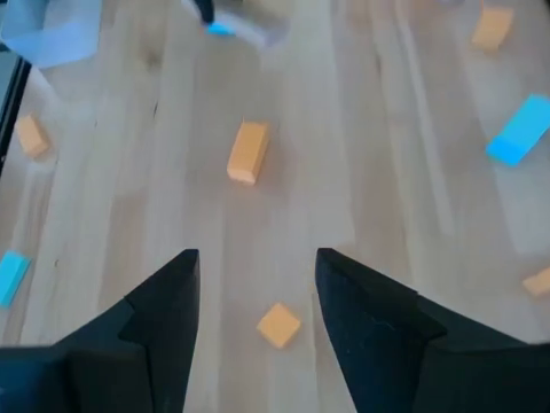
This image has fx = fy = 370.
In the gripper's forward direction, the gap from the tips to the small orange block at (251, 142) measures 32 cm.
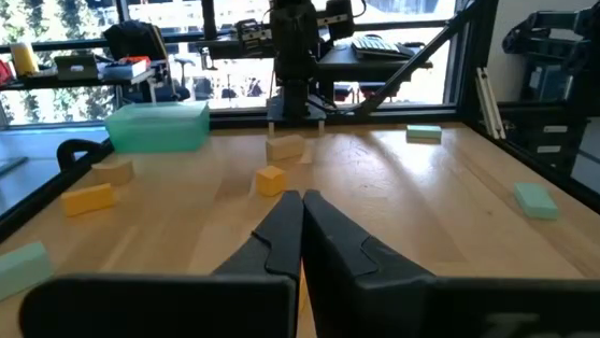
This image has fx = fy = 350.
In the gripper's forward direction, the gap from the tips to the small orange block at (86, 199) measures 32 cm.
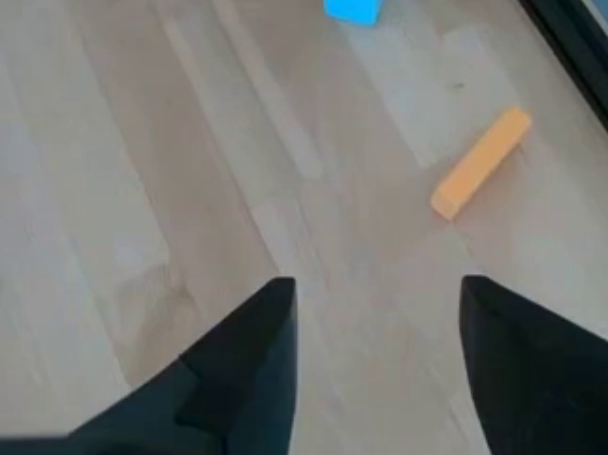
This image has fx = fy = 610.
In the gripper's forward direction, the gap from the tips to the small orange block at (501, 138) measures 20 cm.
